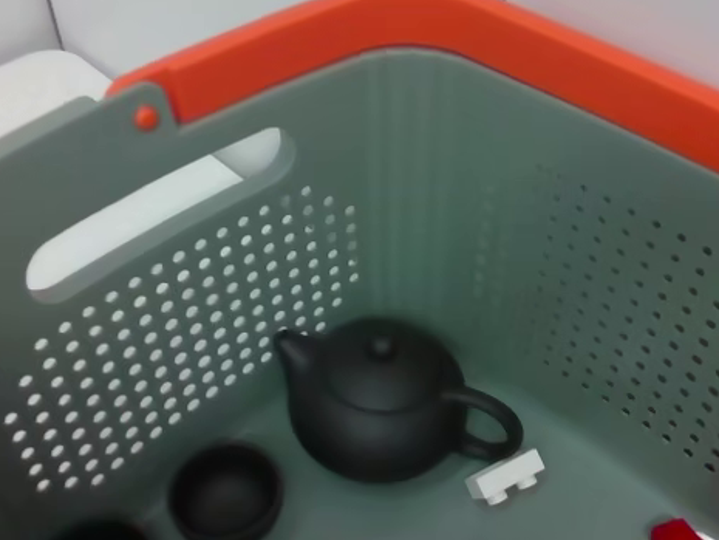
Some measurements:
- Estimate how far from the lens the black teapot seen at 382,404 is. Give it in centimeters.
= 40.3
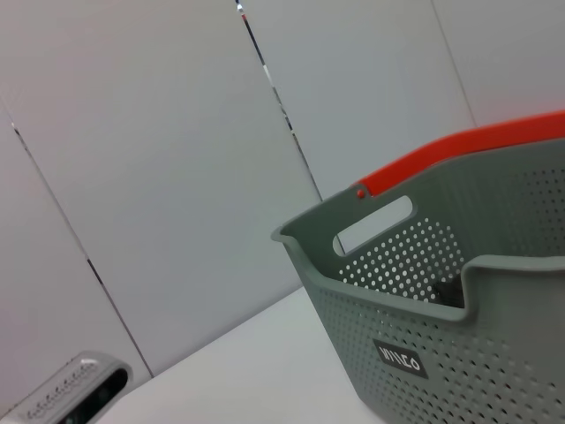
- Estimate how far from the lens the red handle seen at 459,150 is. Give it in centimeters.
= 59.9
